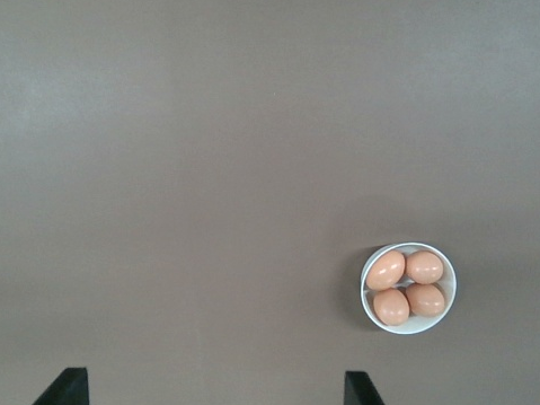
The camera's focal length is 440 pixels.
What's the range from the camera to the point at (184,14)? around 52.9 cm
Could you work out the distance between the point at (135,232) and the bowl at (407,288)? around 36.0 cm
